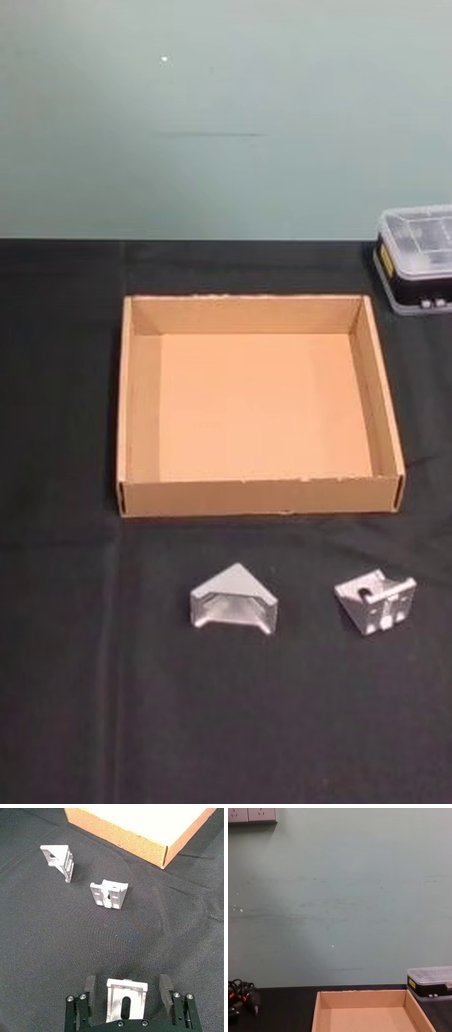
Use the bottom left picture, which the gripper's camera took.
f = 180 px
Query: Is it the case that pixel x=151, y=981 is closer to the camera than the tan box at x=119, y=832?
[A] Yes
[B] No
Result: [A]
Query: Is it the case that pixel x=213, y=820 is closer to the camera than pixel x=64, y=977?
[A] No
[B] Yes
Result: [A]
Query: Is it the case that pixel x=204, y=956 is closer to the camera than pixel x=161, y=830?
[A] Yes
[B] No
Result: [A]
Query: Is it the case that pixel x=157, y=896 is closer to the camera than pixel x=141, y=968?
[A] No
[B] Yes
Result: [A]
